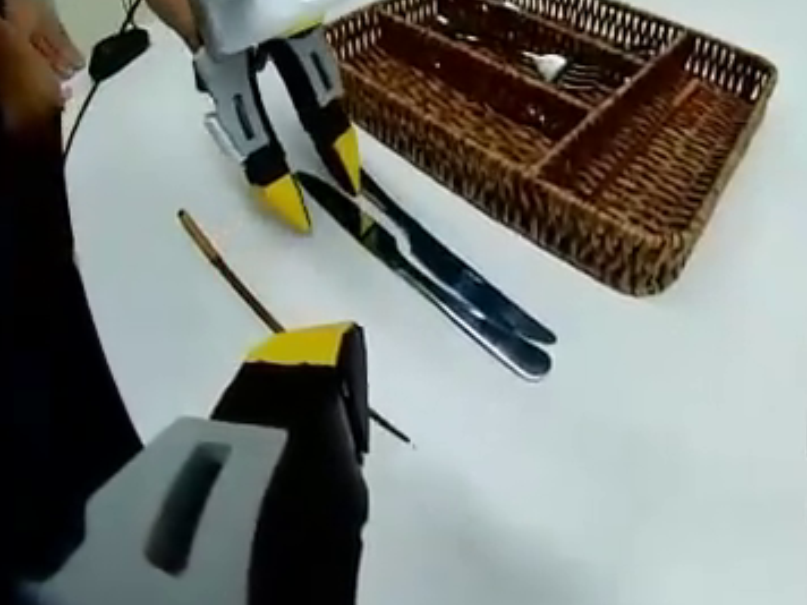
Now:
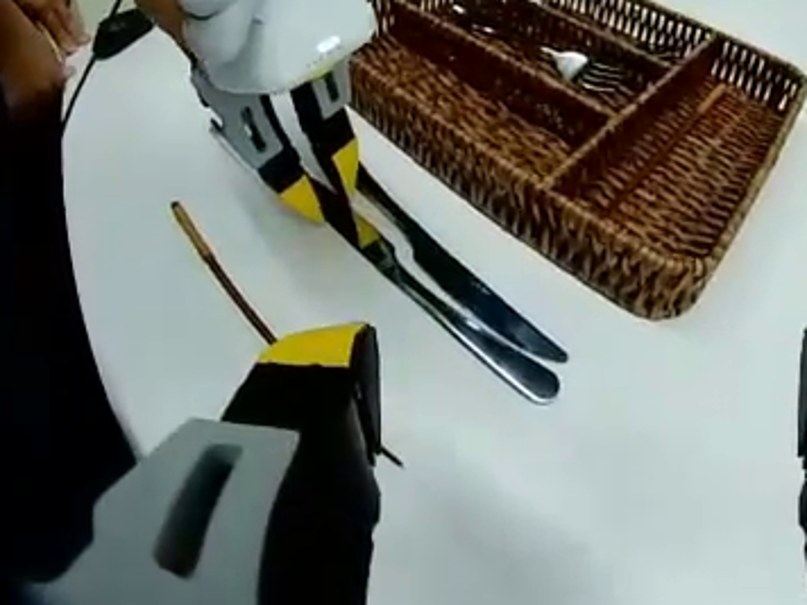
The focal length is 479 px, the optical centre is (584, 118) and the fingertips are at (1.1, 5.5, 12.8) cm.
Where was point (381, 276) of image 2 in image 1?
[384, 267]
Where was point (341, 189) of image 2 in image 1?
[345, 179]
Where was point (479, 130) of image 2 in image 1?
[467, 130]
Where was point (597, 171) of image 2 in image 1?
[579, 162]
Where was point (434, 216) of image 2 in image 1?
[427, 211]
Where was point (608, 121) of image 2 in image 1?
[588, 114]
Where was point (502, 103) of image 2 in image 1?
[487, 104]
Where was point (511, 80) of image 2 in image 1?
[495, 82]
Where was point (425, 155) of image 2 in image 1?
[418, 155]
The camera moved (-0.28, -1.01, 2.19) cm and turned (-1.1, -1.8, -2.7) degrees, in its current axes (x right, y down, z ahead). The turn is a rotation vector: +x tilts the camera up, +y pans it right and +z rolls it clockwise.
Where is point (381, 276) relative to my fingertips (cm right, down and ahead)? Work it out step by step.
In image 1: (384, 267)
Lens distortion: noticeable, but triangulation still works here
With the camera's turn undone = (384, 267) rotated by (1.1, 1.8, 2.7) degrees = (396, 246)
Shift in y = 246 − 276 = -30 px
Pixels from centre = 246 − 118 = 128 px
Depth = (focal length × move down − pixels from centre × move ahead) / shift = (479 × (-1.01) − 128 × 2.19) / (-30) = (-483.79 − 280.32) / (-30) = -764.11 / (-30) = 25.5 cm
Right of the camera ≈ -12.0 cm
Down from the camera ≈ 9.4 cm
Offset = (right, down, depth) − fingertips = (-12.0, 9.4, 25.5) − (1.1, 5.5, 12.8) = (-13.1, 3.9, 12.7) cm
If I closed now, would that point be between the fingertips? no
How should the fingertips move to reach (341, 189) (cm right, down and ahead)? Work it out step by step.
In image 1: (345, 179)
Lens distortion: too large to triangulate
Depth ≈ 26.1 cm
Right of the camera ≈ -14.7 cm
Down from the camera ≈ 4.3 cm
Offset = (right, down, depth) − fingertips = (-14.7, 4.3, 26.1) − (1.1, 5.5, 12.8) = (-15.8, -1.2, 13.3) cm
If I closed now, would that point be between the fingertips? no
